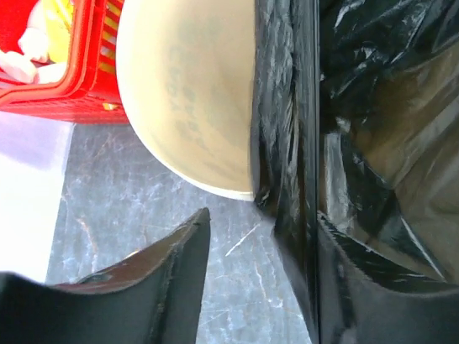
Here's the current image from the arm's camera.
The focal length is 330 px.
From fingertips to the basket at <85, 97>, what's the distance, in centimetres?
Approximately 25.9cm
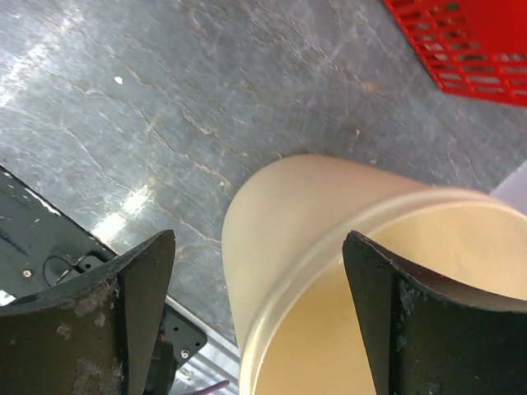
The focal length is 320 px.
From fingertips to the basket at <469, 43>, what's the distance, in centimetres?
Approximately 30.9cm
